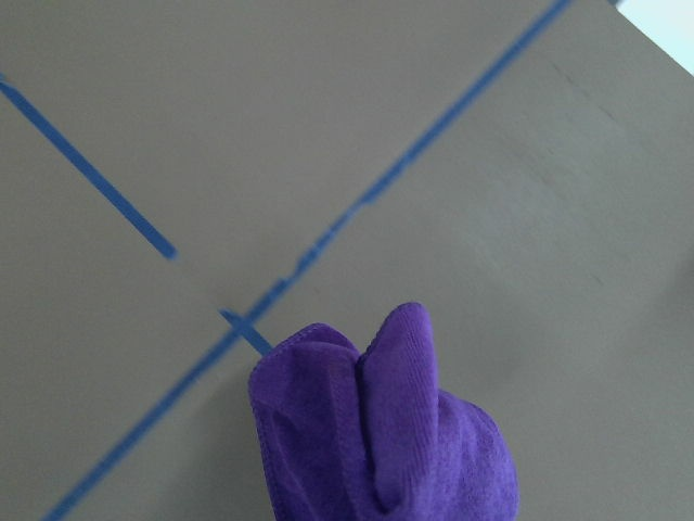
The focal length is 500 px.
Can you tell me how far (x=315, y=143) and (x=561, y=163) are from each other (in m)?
0.194

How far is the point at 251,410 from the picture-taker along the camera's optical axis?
14.08 inches

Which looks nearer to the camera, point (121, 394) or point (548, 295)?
point (121, 394)

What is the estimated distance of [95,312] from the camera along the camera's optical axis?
0.363 meters

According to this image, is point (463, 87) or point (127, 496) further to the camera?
point (463, 87)

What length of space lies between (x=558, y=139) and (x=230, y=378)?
0.312 meters

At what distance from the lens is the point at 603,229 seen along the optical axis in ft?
1.276

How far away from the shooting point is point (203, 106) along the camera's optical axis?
1.274ft

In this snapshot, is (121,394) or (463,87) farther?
(463,87)

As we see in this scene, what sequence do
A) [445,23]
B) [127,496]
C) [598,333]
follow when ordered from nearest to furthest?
[127,496] → [598,333] → [445,23]

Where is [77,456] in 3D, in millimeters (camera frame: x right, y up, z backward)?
(-188, -137, -348)

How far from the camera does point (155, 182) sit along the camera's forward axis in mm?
378

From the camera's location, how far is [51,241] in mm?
368

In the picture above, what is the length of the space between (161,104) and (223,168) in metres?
0.071

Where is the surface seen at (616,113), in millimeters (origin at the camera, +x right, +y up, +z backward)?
(216, 117, -403)

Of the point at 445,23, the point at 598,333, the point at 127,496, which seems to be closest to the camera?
the point at 127,496

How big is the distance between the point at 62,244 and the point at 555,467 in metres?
0.395

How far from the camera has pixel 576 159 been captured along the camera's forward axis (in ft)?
1.300

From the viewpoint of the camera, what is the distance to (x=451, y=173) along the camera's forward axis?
38.9 cm

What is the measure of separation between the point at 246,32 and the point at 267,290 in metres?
0.207

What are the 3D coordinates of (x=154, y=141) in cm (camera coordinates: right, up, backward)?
(-14.8, 8.9, -38.3)

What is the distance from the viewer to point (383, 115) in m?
0.394

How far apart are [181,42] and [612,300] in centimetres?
38.9
